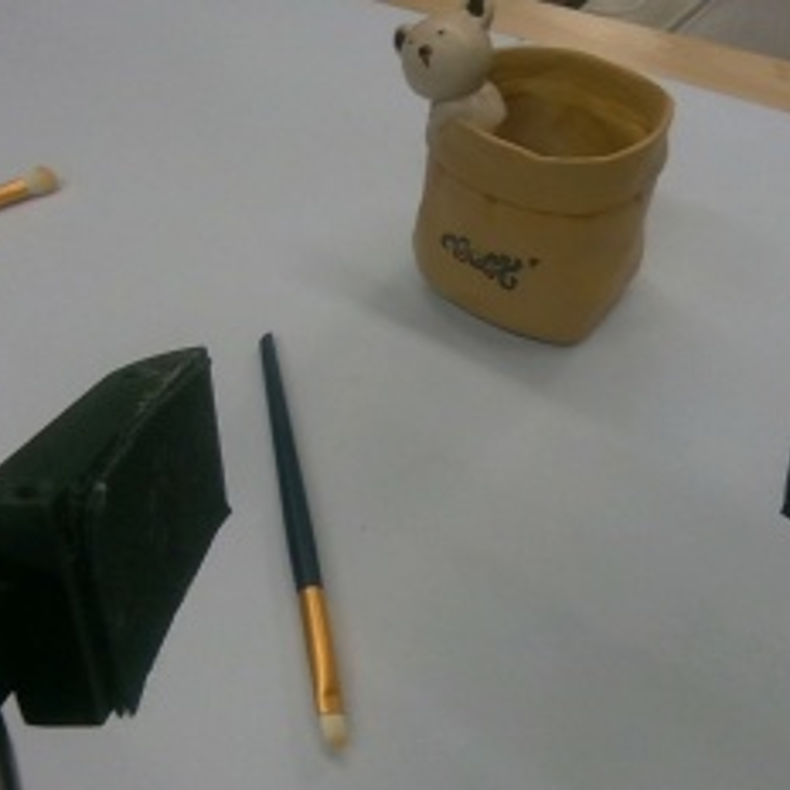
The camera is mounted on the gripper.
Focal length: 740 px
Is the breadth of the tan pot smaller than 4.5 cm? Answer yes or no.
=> no
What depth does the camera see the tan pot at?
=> 22.2 cm
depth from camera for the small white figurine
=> 21.4 cm
